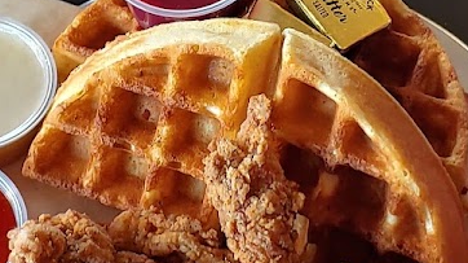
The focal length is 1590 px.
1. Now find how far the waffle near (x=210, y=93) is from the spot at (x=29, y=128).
Around 0.089 m.
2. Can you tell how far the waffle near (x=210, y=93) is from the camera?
I'd say 0.618 m.
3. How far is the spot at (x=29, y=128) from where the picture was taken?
About 0.662 m.
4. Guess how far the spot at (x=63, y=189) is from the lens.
0.654 m or so.
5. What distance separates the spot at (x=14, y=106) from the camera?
Depth: 0.675 m.
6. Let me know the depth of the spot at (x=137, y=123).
Roughly 0.645 m from the viewpoint.
